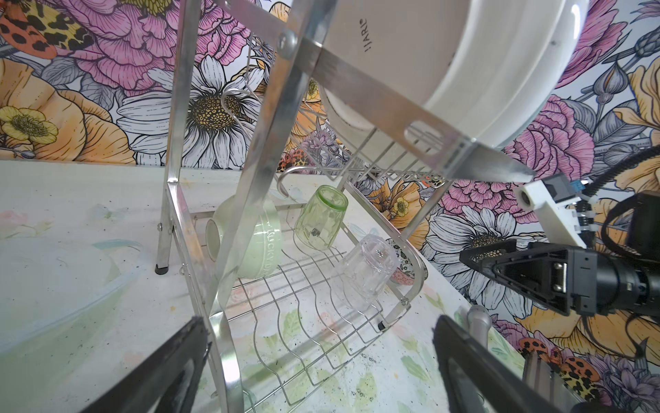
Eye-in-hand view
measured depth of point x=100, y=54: 37.0cm
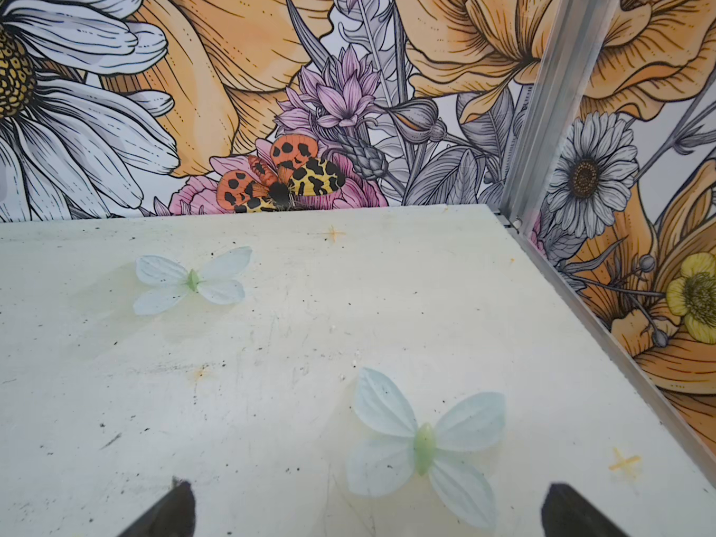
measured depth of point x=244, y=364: 25.5cm
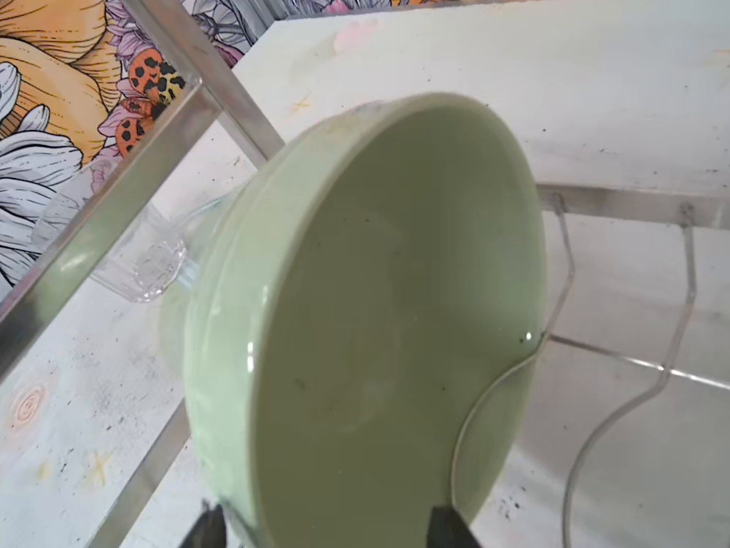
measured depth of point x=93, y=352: 39.3cm
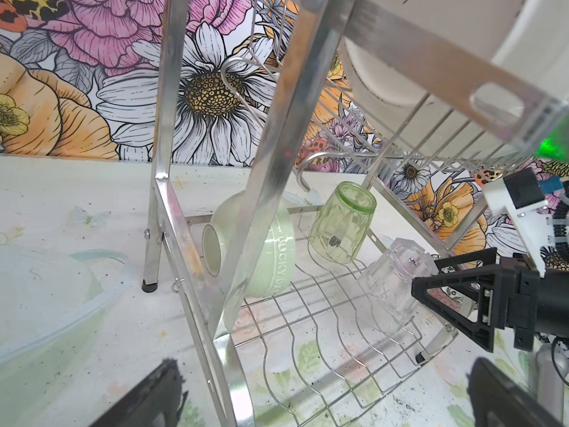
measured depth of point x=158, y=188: 27.6cm
